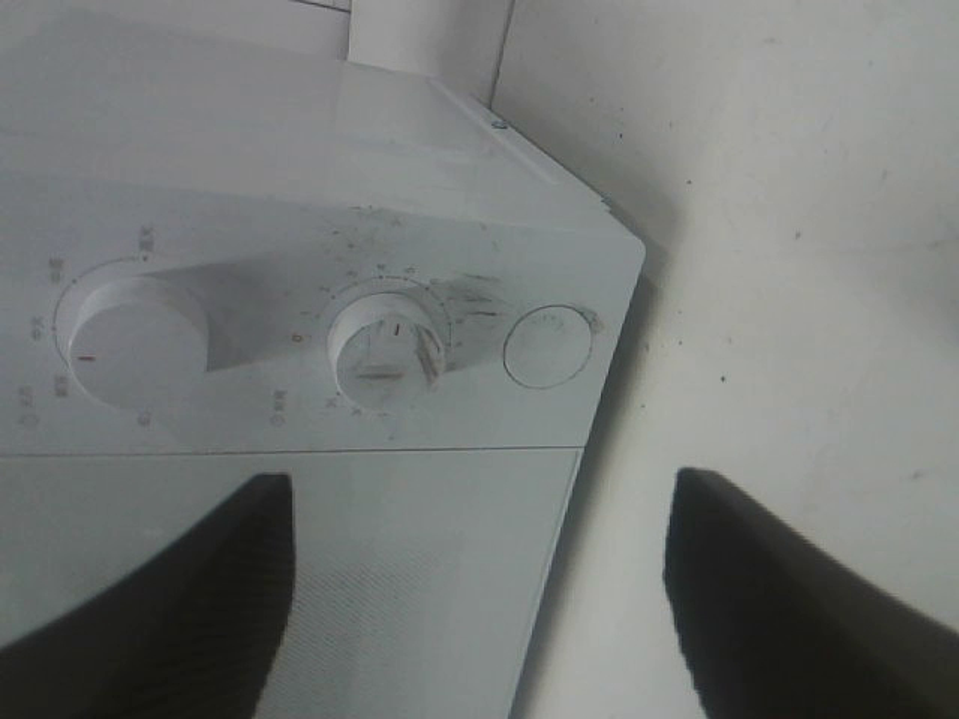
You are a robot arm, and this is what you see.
Question: Which side of the round white knob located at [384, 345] is the inner side, facing the round button located at [547, 348], in the image, right or left? Format: JSON
Answer: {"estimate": "right"}

Question: In the horizontal range covered by the round button located at [547, 348] and the round white knob, is the round button located at [547, 348] at the right or left end? Format: JSON
Answer: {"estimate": "right"}

